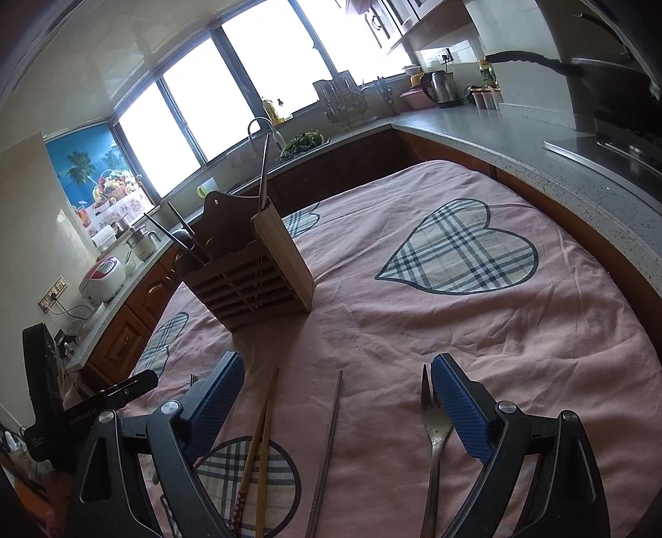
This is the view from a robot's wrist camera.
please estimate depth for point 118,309 Approximately 0.849m
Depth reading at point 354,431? Approximately 0.178m
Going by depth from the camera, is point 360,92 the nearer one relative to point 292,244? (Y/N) N
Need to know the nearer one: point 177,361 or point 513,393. Point 513,393
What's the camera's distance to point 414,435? Approximately 0.157m
